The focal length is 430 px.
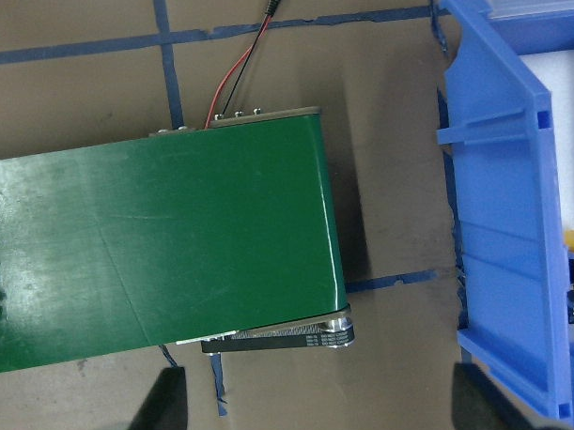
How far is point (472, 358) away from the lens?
418 millimetres

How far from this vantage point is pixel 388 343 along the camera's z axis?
0.41m

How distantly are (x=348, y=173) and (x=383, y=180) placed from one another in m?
0.03

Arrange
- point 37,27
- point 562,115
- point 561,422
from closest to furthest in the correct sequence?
point 561,422 < point 37,27 < point 562,115

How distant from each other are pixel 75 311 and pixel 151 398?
8.71 inches

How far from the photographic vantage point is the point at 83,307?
31.2cm

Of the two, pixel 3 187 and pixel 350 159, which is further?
pixel 350 159

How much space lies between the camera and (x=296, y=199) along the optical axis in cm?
32.0

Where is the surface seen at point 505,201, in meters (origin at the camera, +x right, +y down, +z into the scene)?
(0.159, -0.010, 0.315)

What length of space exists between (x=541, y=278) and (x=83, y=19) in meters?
0.40

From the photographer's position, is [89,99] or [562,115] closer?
[89,99]

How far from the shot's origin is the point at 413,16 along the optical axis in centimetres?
37.9

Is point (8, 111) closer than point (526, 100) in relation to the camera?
No

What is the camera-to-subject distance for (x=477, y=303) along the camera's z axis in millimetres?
385

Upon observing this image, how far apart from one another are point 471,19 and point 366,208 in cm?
17.0

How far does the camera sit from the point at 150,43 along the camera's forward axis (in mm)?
361

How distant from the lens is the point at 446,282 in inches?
16.03

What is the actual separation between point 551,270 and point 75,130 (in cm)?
37.1

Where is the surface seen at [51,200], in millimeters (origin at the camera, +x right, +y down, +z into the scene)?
(-164, -10, 303)

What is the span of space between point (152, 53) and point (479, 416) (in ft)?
1.14

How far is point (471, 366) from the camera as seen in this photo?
139 mm

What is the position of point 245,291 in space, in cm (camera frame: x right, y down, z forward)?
(-3.1, 5.7, 32.1)

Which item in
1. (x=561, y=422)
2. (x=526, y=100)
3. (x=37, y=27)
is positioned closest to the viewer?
(x=526, y=100)
